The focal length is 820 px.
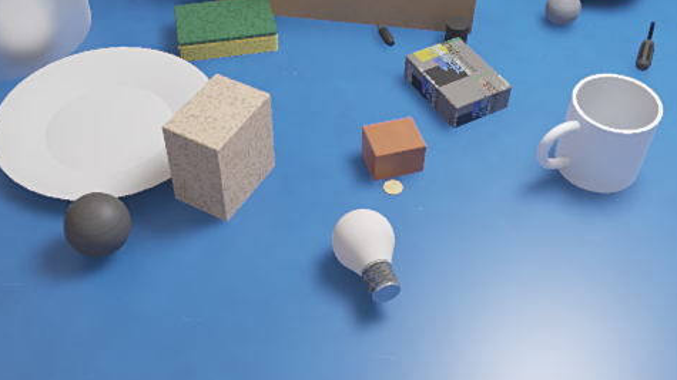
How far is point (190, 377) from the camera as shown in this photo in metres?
0.643

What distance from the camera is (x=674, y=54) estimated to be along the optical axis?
0.923m

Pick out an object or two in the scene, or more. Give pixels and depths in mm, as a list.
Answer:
- ball [562, 7]: 928 mm
- mug [600, 147]: 741 mm
- box [456, 81]: 841 mm

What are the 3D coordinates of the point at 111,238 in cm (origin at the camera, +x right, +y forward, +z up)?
(-19.1, 69.0, -4.1)

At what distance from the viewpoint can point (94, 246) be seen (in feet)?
2.256

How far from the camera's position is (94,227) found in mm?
682

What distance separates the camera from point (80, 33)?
3.011 feet

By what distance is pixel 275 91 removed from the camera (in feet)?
2.862

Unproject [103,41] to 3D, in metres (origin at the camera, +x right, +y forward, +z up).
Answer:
(-0.267, 0.926, 0.168)

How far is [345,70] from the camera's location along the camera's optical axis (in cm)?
89.8

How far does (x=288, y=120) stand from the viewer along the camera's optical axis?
84.3 centimetres
